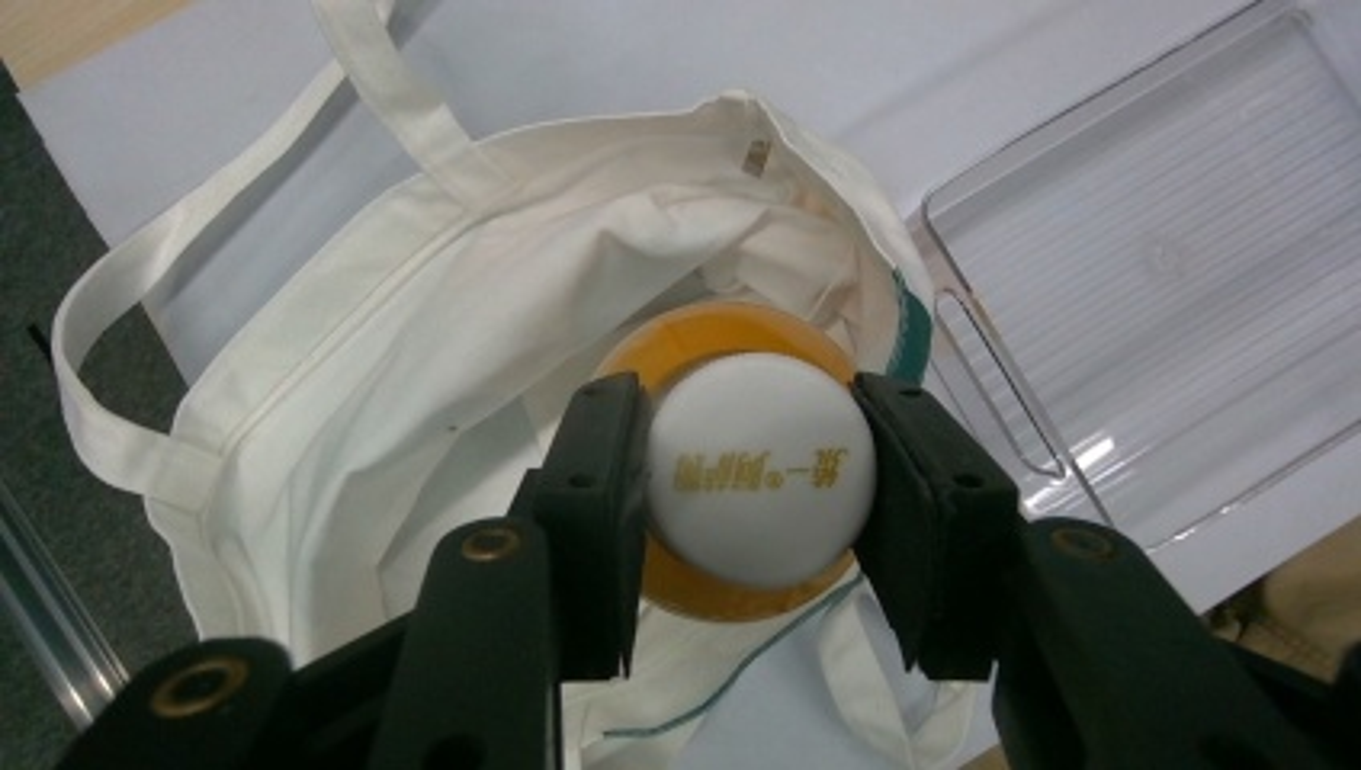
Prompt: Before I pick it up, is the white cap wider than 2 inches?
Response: No.

